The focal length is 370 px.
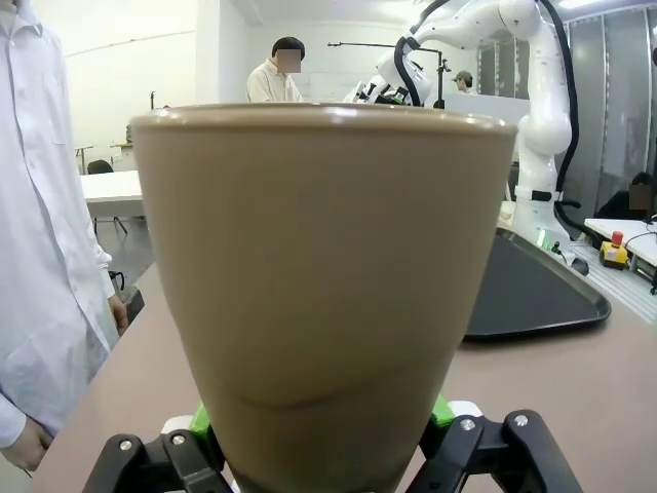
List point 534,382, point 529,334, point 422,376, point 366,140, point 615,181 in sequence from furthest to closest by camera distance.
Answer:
point 615,181 → point 529,334 → point 534,382 → point 422,376 → point 366,140

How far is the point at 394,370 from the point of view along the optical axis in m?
0.073

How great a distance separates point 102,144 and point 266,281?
453.8 centimetres

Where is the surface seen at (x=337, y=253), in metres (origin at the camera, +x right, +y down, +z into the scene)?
(0.002, 0.000, 0.060)

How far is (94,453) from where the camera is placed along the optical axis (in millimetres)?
191

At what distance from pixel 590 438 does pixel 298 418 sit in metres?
0.255

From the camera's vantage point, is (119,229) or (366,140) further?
(119,229)

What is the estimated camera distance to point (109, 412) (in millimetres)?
230

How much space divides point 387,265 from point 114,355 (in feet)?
1.056

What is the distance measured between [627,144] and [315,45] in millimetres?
3434

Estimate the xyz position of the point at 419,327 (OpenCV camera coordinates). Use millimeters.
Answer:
(19, 14, 70)

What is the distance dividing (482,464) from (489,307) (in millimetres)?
322

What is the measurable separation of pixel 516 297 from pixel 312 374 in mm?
409

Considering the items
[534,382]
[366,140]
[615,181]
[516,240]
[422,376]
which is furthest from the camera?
[615,181]

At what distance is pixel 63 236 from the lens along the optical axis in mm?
435

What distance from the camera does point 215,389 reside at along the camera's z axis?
80mm

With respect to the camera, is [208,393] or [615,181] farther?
[615,181]

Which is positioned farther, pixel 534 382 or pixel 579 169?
pixel 579 169

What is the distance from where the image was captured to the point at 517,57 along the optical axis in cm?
338.5

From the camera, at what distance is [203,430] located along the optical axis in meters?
0.101

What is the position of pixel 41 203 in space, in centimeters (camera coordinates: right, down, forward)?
(-37.3, -6.7, 39.4)

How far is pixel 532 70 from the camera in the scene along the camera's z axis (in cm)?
74.4

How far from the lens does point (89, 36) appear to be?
10.266 ft
